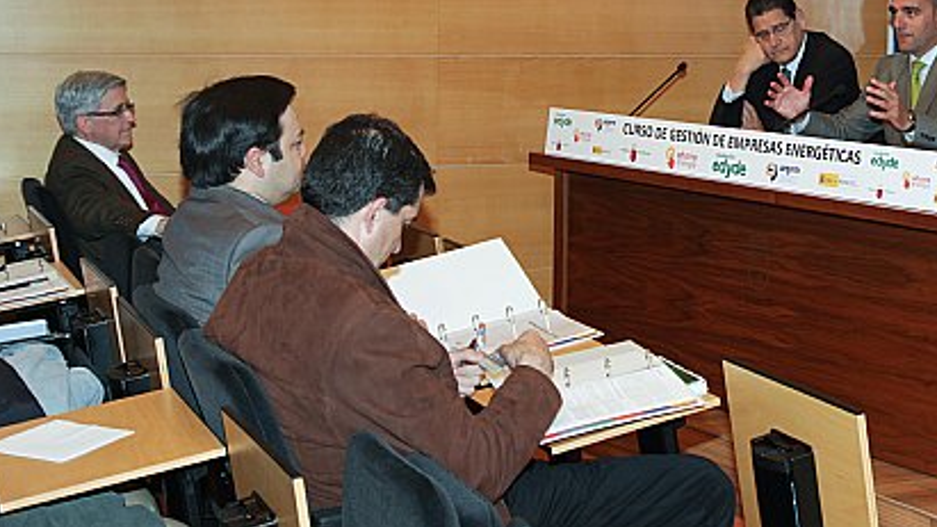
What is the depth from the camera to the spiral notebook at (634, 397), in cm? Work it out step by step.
Edge pixels: (545, 433), (708, 391)
Real size across the view ≈ 34.5 cm
Size in the image = √((708 − 545)² + (433 − 391)²) = 168 px
Focal length ≈ 1600 px
Depth = focal length × real size ÷ size in the image = 1600 × 34.5 ÷ 168 = 328.6 cm
